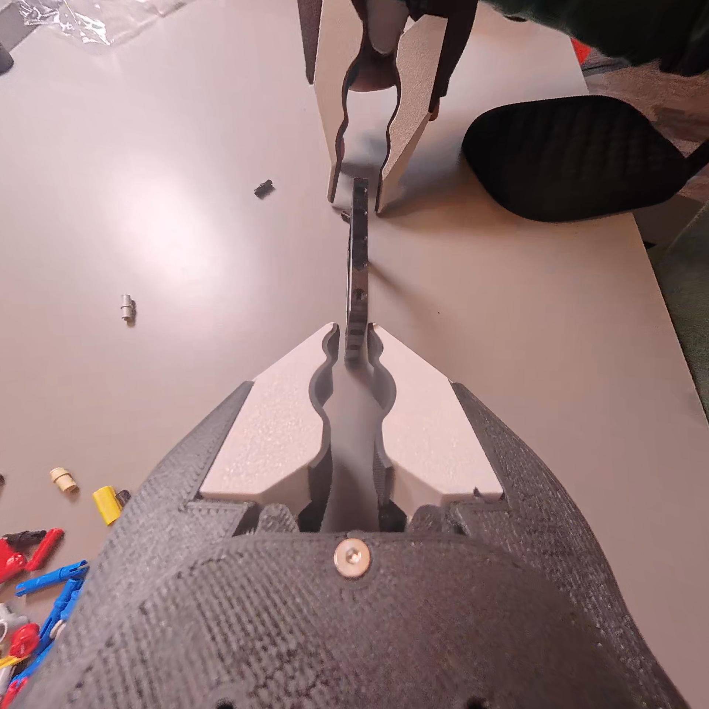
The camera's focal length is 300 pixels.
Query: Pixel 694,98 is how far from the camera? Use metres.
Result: 1.696 m.
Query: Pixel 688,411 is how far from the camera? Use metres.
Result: 0.176 m.
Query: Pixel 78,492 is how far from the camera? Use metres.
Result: 0.139 m.
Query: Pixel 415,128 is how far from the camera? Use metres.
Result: 0.188 m.
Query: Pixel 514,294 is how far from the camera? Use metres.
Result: 0.202 m.
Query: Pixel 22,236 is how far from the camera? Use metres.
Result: 0.195 m.
